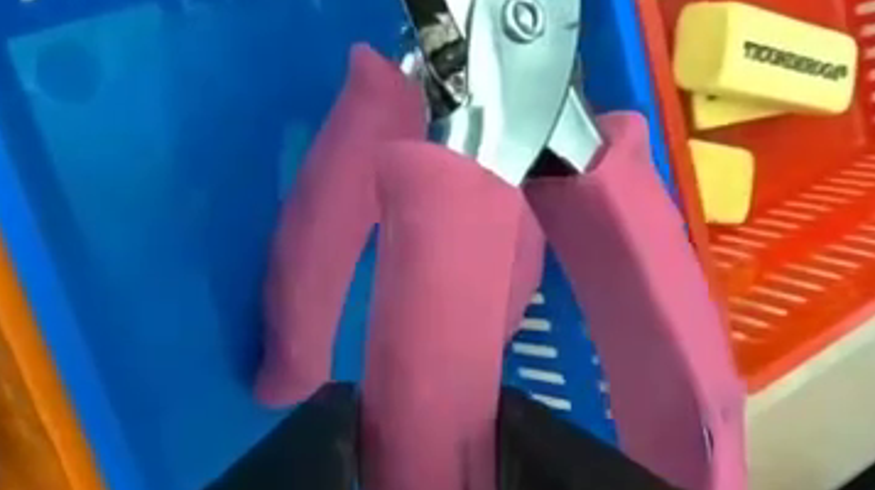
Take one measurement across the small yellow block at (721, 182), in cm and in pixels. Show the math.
Actual size ≈ 2.2 cm
Edge pixels: (721, 145), (721, 224)
Size in pixels = 224 - 145 = 79 px
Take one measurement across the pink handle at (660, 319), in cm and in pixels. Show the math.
Actual size ≈ 2.4 cm
Edge pixels: (596, 344), (711, 301)
Size in pixels = sqrt((711 - 596)^2 + (344 - 301)^2) = 123 px
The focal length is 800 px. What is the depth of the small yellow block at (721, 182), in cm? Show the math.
Distance = focal length * actual size / size in pixels = 800 * 2.2 / 79 = 22.3 cm
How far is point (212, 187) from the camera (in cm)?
17.6
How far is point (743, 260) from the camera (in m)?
0.223
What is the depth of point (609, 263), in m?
0.139
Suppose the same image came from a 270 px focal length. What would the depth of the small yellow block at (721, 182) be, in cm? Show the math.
Distance = focal length * actual size / size in pixels = 270 * 2.2 / 79 = 7.5 cm
